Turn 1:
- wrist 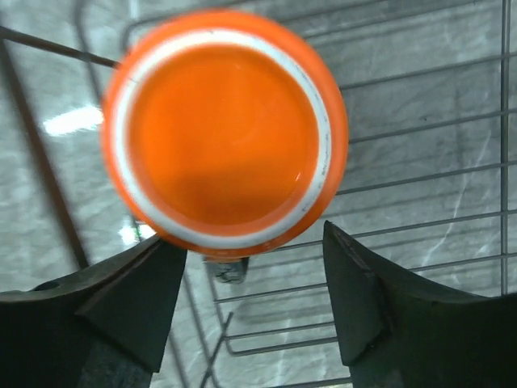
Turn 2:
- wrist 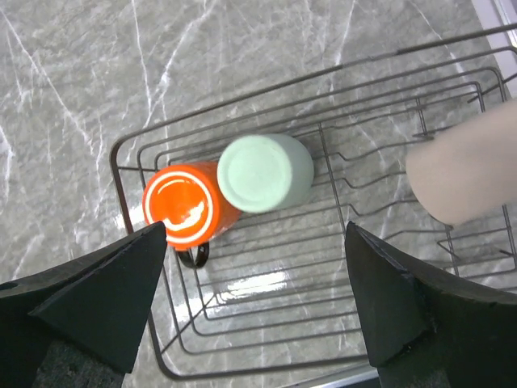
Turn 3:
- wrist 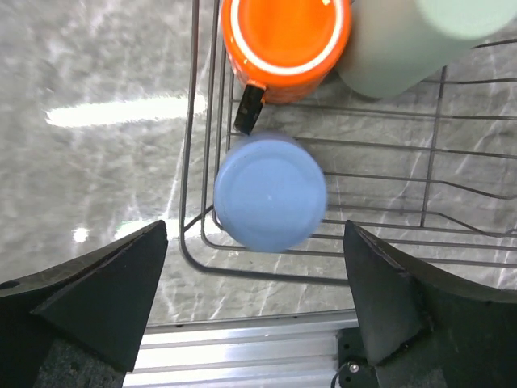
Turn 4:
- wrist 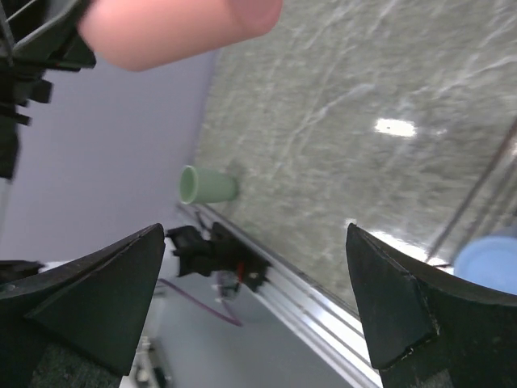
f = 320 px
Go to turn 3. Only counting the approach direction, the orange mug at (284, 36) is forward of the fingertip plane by 4.8 inches.
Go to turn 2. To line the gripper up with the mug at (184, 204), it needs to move 2.9 inches left.
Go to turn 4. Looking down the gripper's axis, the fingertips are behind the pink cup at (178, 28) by 4.7 inches.
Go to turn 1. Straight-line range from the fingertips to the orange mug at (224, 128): 2.4 inches.
